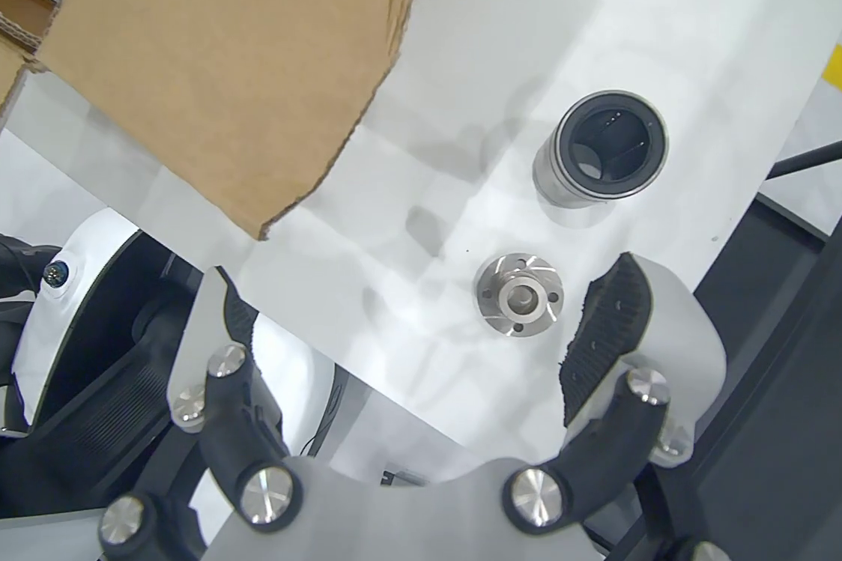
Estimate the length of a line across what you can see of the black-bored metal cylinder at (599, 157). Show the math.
Actual size ≈ 5.2 cm
Opposite edges: (587, 96), (609, 202)
Size in the image = √((609 − 587)² + (202 − 96)²) = 108 px
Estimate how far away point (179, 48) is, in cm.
9.4
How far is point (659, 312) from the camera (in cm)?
7.9
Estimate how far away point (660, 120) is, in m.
0.161
